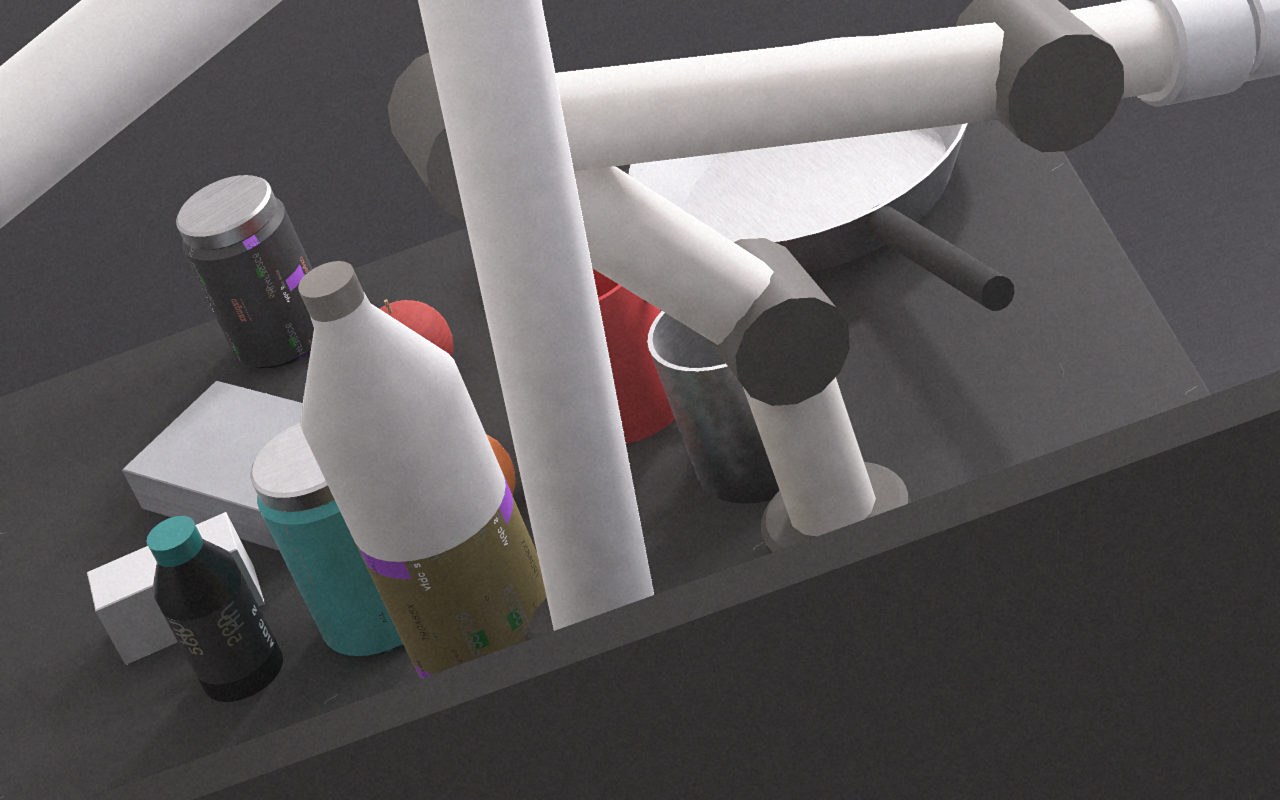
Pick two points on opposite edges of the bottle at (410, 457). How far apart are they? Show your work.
True size ≈ 8.7 cm
Edge pixels: (331, 492), (482, 427)
Size in the image = sqrt((482 - 331)^2 + (492 - 427)^2) = 164 px
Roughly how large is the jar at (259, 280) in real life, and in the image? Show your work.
True size ≈ 13.3 cm
Edge pixels: (212, 183), (297, 359)
Size in the image = sqrt((297 - 212)^2 + (359 - 183)^2) = 195 px
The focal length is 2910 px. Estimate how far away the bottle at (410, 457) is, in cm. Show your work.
Distance from the camera = focal length * true size / size in the image = 2910 * 8.7 / 164 = 154.4 cm
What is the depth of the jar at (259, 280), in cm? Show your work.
Distance from the camera = focal length * true size / size in the image = 2910 * 13.3 / 195 = 198.5 cm
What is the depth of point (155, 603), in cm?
178.6
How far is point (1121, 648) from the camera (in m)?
1.034
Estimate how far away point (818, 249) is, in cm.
188.6
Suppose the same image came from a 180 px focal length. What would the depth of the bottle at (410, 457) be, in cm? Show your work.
Distance from the camera = focal length * true size / size in the image = 180 * 8.7 / 164 = 9.5 cm
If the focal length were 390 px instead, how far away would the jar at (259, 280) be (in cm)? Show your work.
Distance from the camera = focal length * true size / size in the image = 390 * 13.3 / 195 = 26.6 cm
